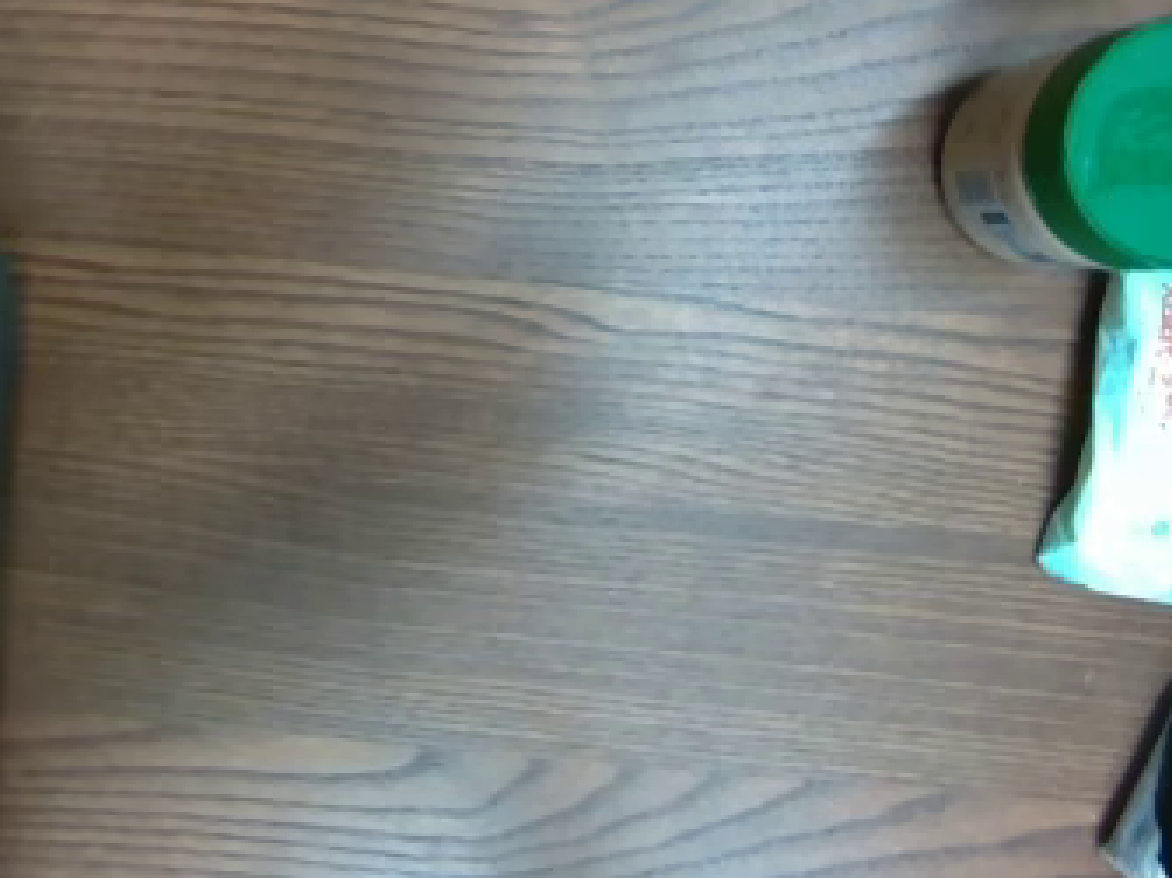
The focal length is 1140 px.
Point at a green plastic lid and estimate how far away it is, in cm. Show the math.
Location: (1170, 127)
Edges: (1166, 22), (1166, 267)
Size in the image = 267 - 22 = 245 px
Physical size: about 6.3 cm
Distance = focal length * physical size / size in the image = 1140 * 6.3 / 245 = 29.3 cm
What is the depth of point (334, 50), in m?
0.374
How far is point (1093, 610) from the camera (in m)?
0.387
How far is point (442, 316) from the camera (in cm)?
38.0
